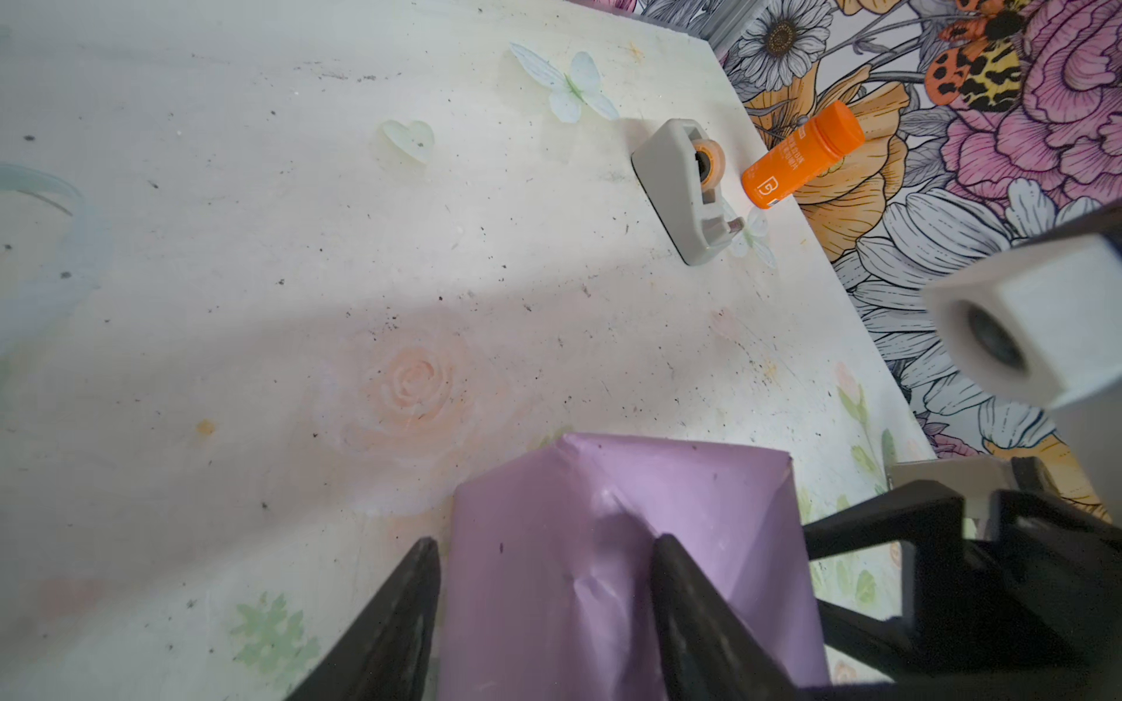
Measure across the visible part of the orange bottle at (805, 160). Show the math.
Actual span ~ 5.0 cm
Edge pixels: (787, 137), (816, 175)
Apparent span = sqrt((816 - 787)**2 + (175 - 137)**2) = 48 px
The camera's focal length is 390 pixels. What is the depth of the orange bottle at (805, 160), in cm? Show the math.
Depth = focal length * actual span / apparent span = 390 * 5.0 / 48 = 40.6 cm
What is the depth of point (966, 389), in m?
0.513
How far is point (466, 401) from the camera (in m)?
0.222
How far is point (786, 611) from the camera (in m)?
0.109
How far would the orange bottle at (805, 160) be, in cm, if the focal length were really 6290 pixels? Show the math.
Depth = focal length * actual span / apparent span = 6290 * 5.0 / 48 = 655.2 cm
